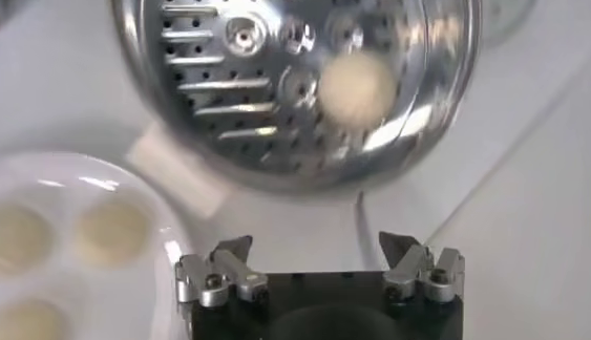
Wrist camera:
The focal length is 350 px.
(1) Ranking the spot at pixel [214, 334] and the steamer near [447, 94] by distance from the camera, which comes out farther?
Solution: The steamer near [447, 94].
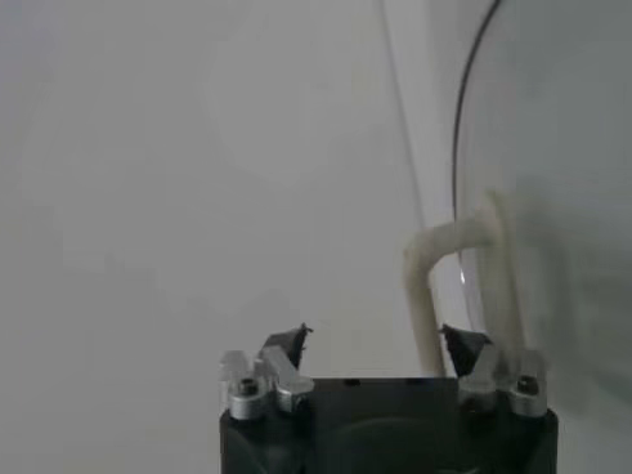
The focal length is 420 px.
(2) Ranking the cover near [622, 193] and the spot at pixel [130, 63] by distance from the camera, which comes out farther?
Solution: The spot at pixel [130, 63].
